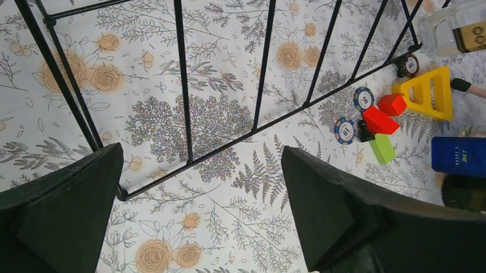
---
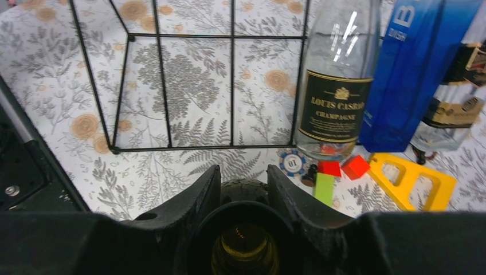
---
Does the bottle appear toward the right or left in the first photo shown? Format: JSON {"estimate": "right"}
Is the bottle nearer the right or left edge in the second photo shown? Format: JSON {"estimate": "right"}
